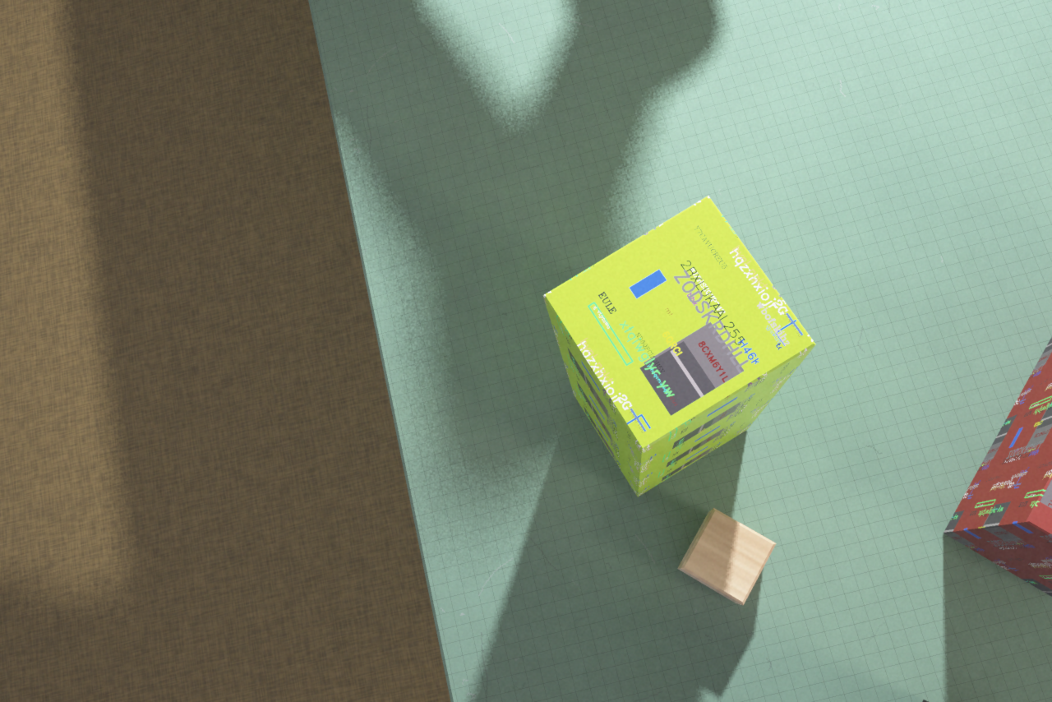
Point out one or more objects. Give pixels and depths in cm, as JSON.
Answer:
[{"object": "cube", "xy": [726, 556], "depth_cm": 46.1}]

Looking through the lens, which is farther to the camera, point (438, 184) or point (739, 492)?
point (438, 184)

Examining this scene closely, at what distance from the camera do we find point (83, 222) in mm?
1320

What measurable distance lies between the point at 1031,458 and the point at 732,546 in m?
0.146

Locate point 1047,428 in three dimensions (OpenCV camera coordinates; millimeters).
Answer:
(246, 37, 424)

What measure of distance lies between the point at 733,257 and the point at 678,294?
0.081 ft

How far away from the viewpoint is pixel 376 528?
1.163 m

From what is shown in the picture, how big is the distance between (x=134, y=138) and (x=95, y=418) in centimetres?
42.4

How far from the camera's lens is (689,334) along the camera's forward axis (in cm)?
32.7

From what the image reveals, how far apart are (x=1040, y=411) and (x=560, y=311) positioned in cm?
27.3

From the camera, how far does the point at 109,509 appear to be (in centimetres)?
121.0

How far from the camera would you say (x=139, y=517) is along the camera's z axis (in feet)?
3.946

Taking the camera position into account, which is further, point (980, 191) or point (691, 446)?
point (980, 191)

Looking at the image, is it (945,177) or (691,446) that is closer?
(691,446)

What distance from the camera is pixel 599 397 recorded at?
360 millimetres

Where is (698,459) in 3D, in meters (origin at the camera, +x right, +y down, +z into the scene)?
(0.096, 0.060, 0.503)

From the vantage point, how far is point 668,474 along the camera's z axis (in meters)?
0.486

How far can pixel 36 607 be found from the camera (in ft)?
3.901
